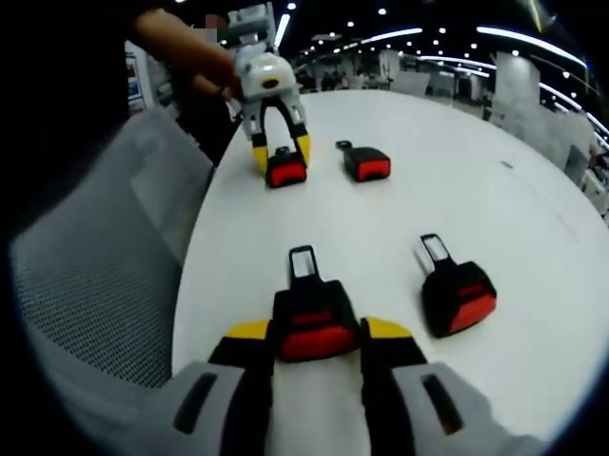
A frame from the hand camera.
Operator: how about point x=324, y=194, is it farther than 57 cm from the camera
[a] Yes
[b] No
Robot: b
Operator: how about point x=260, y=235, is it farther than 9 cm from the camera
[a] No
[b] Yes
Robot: b
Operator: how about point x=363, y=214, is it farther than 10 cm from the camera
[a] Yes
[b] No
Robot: a
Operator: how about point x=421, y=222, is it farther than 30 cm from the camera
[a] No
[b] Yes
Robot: a
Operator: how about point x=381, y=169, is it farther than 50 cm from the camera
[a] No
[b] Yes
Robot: a
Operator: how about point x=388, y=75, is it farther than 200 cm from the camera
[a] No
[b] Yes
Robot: b
